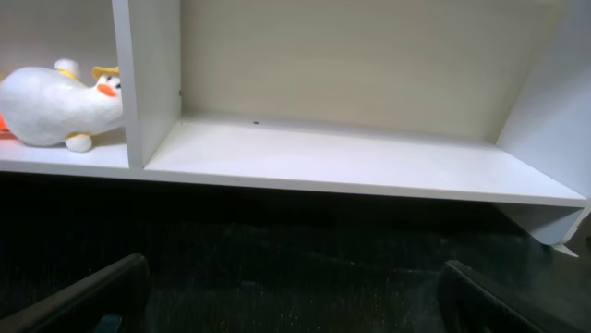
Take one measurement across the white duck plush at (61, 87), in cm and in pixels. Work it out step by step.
Actual span ≈ 8.3 cm
Edges: (61, 59), (61, 141)
Apparent span = 141 - 59 = 82 px
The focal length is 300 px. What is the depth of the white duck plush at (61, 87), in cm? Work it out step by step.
Distance from the camera = focal length · actual span / apparent span = 300 · 8.3 / 82 = 30.4 cm
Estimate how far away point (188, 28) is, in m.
0.42
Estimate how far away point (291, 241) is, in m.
0.37
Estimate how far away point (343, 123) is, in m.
0.50
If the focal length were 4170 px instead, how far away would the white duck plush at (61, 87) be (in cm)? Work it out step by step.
Distance from the camera = focal length · actual span / apparent span = 4170 · 8.3 / 82 = 422.1 cm
